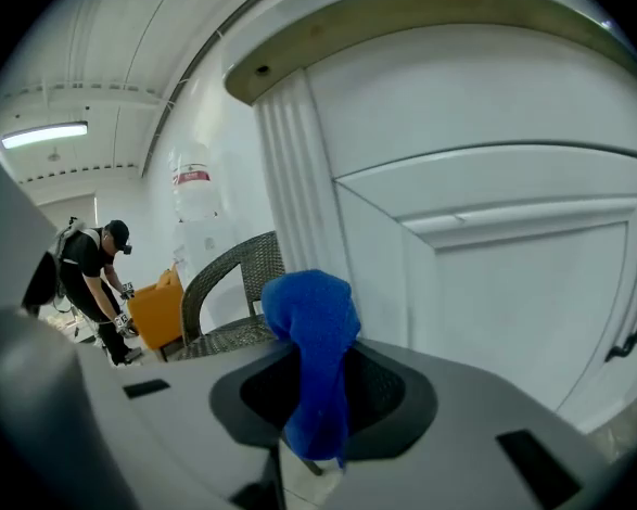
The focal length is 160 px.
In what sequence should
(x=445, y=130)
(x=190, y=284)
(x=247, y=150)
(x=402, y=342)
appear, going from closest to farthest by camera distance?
(x=445, y=130), (x=402, y=342), (x=190, y=284), (x=247, y=150)

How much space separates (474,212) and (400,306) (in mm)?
79

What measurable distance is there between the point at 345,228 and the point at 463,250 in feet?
0.259

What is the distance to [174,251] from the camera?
2.455 ft

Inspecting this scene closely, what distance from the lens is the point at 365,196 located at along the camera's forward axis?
10.0 centimetres

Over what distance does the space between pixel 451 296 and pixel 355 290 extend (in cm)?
6.9

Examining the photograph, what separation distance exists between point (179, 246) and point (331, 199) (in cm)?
96.5

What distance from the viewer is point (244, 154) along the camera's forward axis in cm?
84.9

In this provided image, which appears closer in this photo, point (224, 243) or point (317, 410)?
point (317, 410)

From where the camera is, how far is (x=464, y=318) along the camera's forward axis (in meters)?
0.087

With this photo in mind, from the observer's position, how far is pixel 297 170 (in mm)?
116

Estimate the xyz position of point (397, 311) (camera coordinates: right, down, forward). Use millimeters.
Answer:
(57, 41, 107)

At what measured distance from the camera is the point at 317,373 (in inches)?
2.97

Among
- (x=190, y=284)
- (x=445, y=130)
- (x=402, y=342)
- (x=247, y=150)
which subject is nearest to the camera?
(x=445, y=130)

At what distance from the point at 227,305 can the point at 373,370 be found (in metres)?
0.912

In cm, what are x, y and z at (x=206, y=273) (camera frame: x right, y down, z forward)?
(-46.3, 7.6, 60.7)

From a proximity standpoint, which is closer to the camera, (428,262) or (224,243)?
(428,262)

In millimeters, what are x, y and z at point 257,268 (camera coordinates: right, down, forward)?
(-255, 56, 666)

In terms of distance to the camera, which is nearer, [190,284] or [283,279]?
[283,279]

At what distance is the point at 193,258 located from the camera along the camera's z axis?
719mm

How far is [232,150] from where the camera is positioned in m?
0.885

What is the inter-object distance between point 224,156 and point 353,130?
3.933 ft

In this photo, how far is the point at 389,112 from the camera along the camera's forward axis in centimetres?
8.1
